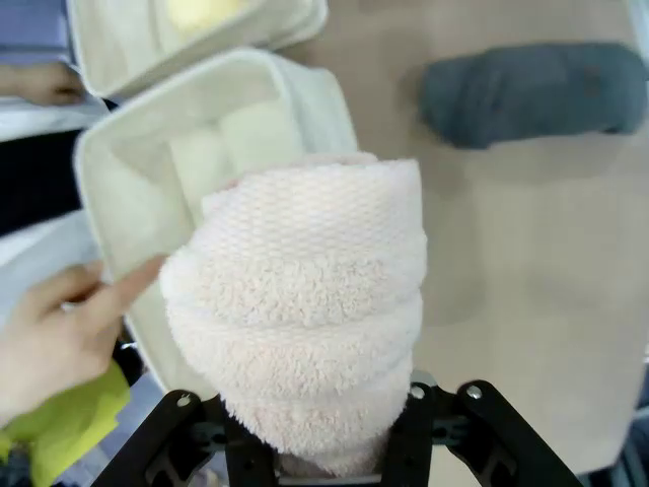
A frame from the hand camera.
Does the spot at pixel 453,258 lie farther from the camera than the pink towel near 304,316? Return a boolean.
true
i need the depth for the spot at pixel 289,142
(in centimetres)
approx. 35.8 centimetres
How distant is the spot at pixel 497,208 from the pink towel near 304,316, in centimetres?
approx. 30.2 centimetres
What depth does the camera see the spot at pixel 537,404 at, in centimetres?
approx. 36.8 centimetres
